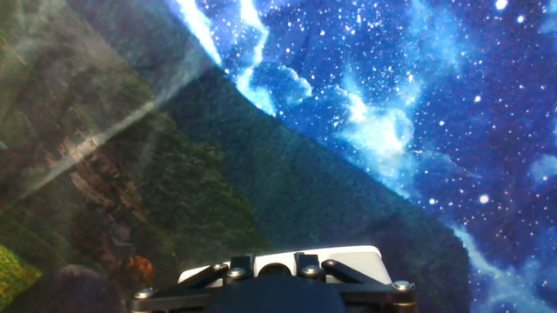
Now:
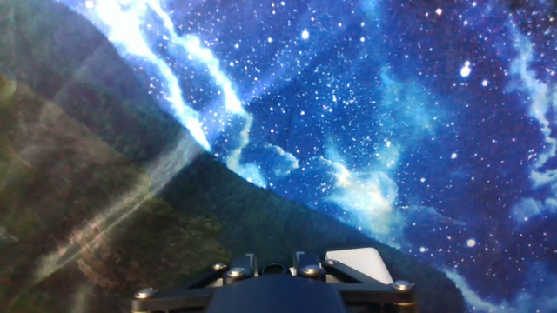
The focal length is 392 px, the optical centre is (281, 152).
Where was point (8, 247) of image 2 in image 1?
out of view
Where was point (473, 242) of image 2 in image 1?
[486, 198]
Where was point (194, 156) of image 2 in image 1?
[203, 69]
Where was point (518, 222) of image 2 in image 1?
[536, 181]
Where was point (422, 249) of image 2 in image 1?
[431, 201]
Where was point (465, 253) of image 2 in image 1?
[476, 210]
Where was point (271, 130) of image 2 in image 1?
[287, 50]
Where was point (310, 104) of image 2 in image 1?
[331, 23]
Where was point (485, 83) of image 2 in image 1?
[520, 19]
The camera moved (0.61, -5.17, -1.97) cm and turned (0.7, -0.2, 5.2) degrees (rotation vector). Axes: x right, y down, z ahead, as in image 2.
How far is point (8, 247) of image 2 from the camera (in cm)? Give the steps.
In image 1: out of view, so can't triangulate
Depth ~ 31.2 cm
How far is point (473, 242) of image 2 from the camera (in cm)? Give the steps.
In image 1: (486, 198)
Lens distortion: small
Corrected for the turn = (486, 198) rotated by (-0.7, 0.2, -5.2) degrees = (492, 184)
Parallax in y = 184 - 242 = -58 px
Pixels from centre = 184 - 152 = 32 px
Depth = (focal length * move down - pixels from centre * move ahead) / parallax = (392 * (-5.17) - 32 * (-1.97)) / (-58) = (-2026.64 - (-63.04)) / (-58) = -1963.6 / (-58) = 33.9 cm
